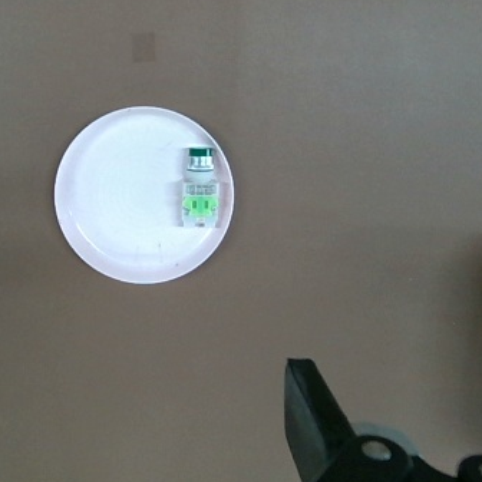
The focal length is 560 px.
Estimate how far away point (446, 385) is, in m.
0.61
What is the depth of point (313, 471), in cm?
11.9
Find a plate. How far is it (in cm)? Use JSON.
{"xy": [124, 164], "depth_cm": 58.2}
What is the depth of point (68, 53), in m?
0.57
